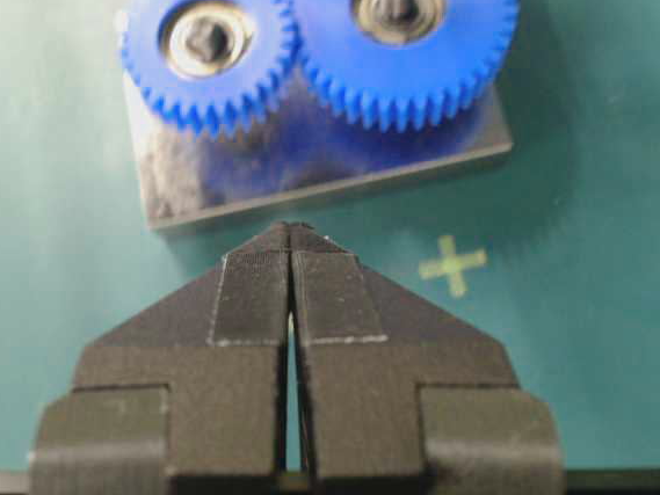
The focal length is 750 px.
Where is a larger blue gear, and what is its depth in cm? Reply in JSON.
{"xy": [403, 24], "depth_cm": 26.0}
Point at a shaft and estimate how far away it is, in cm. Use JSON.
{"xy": [205, 41], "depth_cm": 25.8}
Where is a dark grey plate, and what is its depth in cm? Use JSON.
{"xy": [312, 172], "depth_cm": 29.0}
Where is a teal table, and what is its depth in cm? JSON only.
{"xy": [11, 288], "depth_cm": 31.7}
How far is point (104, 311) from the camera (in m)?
0.309
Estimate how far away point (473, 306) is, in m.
0.290
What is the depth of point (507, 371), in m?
0.084
